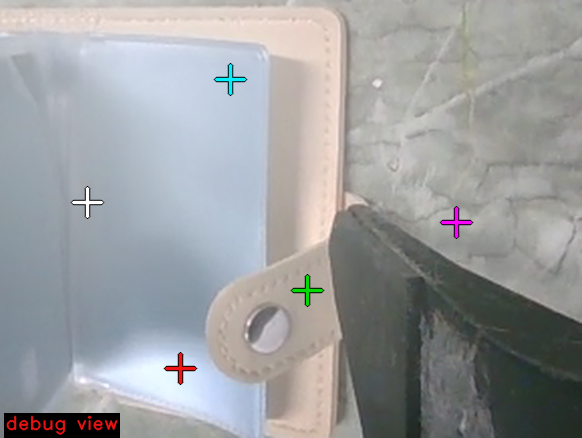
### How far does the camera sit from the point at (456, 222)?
180 millimetres

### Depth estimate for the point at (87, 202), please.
197 millimetres

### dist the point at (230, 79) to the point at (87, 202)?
50 millimetres

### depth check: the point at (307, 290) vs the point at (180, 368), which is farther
the point at (180, 368)

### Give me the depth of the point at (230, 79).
179 millimetres

